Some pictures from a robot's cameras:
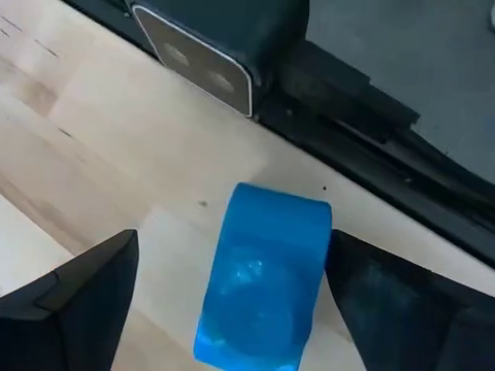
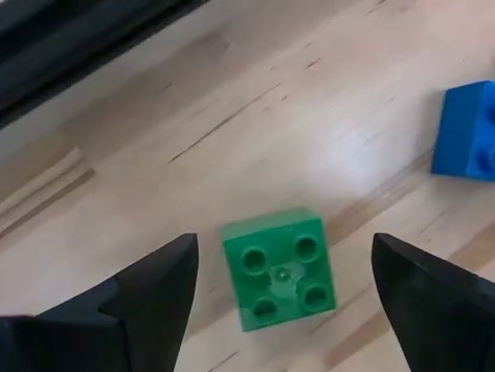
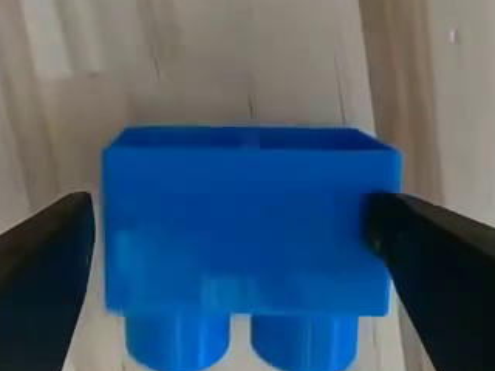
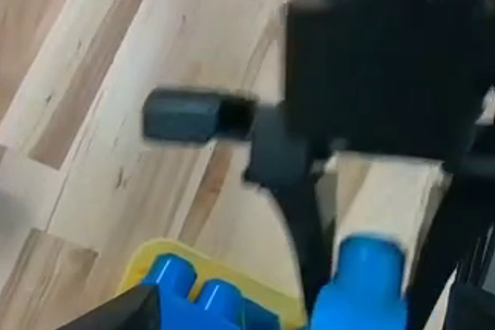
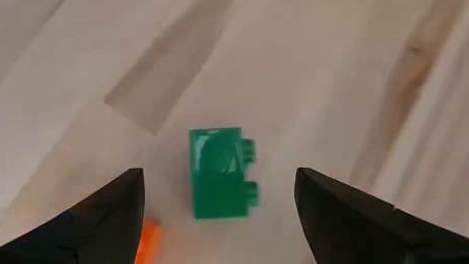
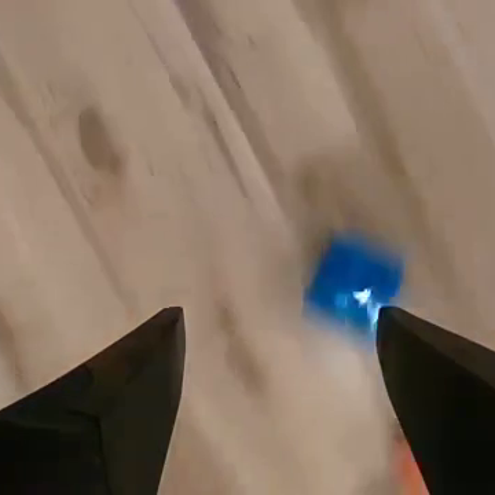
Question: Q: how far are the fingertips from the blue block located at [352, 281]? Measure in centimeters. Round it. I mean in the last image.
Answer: 8cm.

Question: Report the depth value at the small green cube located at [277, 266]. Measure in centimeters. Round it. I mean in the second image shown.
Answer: 10cm.

